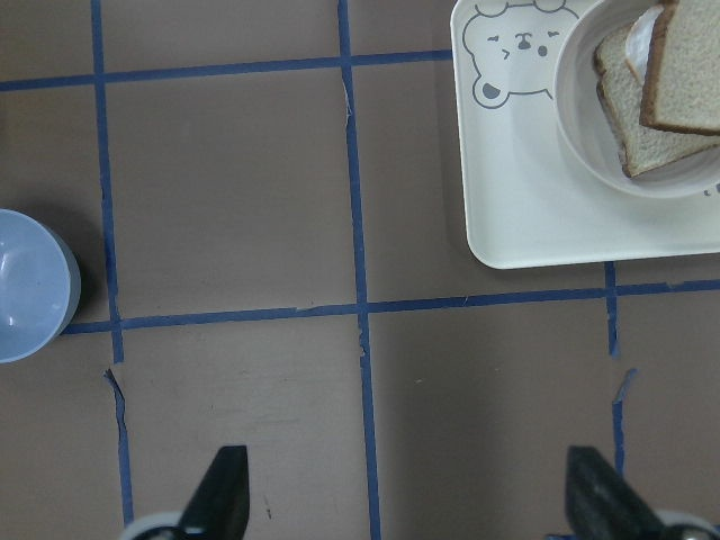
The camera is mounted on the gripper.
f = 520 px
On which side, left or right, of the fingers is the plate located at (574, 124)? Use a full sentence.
Relative to the end effector, the plate located at (574, 124) falls on the right.

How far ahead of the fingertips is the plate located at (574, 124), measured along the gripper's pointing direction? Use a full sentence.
The forward offset of the plate located at (574, 124) from the gripper's fingertips along the tool axis is 364 mm.

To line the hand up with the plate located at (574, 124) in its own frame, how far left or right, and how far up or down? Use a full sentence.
The sideways and vertical offset from the gripper's axis to the plate located at (574, 124) is 188 mm to the right and 160 mm up.

